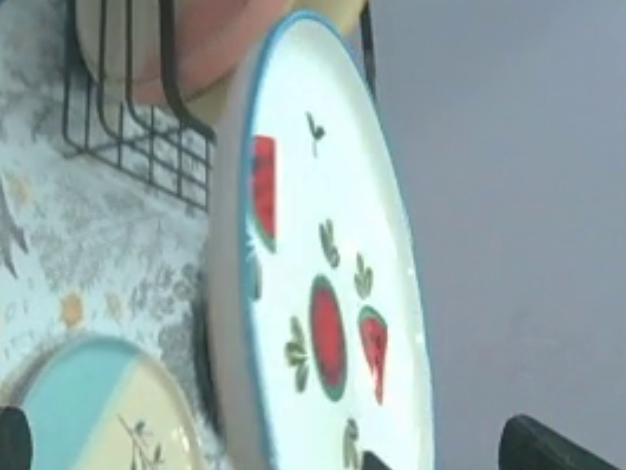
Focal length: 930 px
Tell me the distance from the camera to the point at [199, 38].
The depth of the point at [199, 38] is 50.3 cm.
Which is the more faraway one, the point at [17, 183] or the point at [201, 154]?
Checking the point at [17, 183] against the point at [201, 154], the farther from the camera turns out to be the point at [201, 154].
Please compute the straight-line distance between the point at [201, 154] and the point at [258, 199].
Taking depth into account, the point at [201, 154] and the point at [258, 199] are 50.3 cm apart.
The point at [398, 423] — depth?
The point at [398, 423] is at a depth of 36.8 cm.
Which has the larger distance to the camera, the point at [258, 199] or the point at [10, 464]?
Seen from the camera, of the point at [258, 199] and the point at [10, 464] the further one is the point at [258, 199].
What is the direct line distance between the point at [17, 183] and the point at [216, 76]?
Measured in 3D, the distance from the point at [17, 183] to the point at [216, 76] is 13.7 cm.
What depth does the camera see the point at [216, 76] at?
The image puts the point at [216, 76] at a depth of 51.7 cm.
